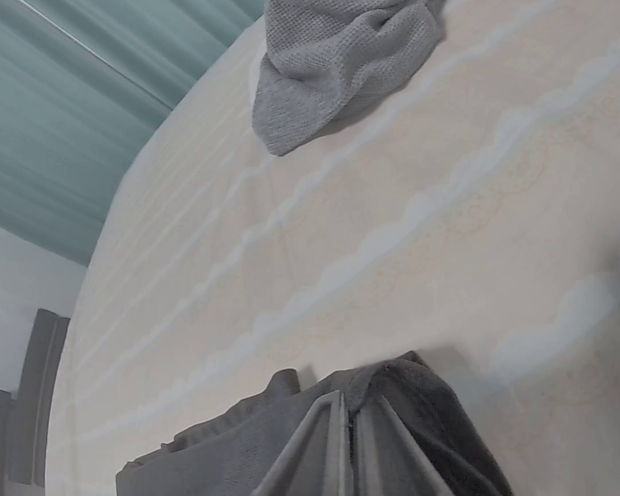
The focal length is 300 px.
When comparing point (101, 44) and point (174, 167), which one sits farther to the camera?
point (101, 44)

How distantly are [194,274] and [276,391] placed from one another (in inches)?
6.58

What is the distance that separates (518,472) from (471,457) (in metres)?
0.018

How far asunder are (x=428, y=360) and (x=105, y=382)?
0.443 metres

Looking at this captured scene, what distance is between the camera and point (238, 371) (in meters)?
0.175

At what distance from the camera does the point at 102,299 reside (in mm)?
535

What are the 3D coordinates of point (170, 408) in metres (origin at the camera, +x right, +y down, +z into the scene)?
(-0.115, 0.129, 0.215)

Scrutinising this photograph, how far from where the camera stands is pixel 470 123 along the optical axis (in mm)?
131

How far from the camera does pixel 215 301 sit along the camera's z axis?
0.225 meters

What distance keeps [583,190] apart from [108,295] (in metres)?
0.652

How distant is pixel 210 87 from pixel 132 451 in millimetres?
779

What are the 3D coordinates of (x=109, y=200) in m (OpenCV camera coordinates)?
(-1.305, -0.299, 1.732)

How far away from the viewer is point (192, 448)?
0.150 meters

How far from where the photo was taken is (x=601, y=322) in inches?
2.63

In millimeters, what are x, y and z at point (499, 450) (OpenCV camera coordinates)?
(60, 67, 74)

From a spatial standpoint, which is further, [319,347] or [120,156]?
[120,156]

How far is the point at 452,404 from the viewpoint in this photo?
85mm

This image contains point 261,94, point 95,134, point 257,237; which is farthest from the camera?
point 95,134

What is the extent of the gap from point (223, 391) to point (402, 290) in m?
0.132

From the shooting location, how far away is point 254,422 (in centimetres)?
13.1

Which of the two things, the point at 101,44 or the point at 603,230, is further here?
the point at 101,44

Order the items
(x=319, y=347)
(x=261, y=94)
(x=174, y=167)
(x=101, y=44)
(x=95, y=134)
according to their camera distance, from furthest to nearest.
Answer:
(x=95, y=134), (x=101, y=44), (x=174, y=167), (x=261, y=94), (x=319, y=347)

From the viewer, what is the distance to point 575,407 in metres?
0.064
